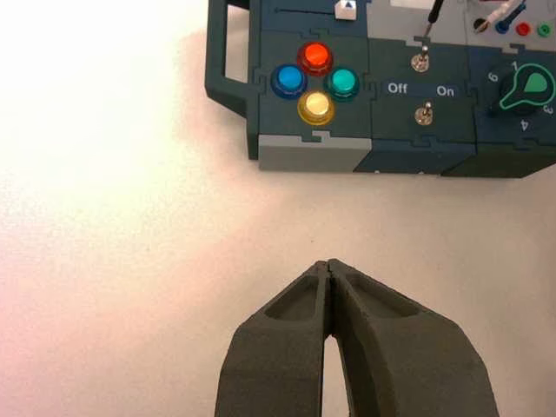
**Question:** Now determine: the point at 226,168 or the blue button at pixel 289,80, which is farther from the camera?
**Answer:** point at 226,168

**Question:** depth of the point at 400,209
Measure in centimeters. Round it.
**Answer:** 41

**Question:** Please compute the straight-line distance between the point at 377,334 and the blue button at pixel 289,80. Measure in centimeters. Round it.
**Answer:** 28

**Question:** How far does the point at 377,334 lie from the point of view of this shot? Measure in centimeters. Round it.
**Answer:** 8

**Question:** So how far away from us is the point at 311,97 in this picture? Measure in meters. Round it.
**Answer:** 0.32

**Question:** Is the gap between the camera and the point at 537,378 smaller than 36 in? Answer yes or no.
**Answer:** Yes.

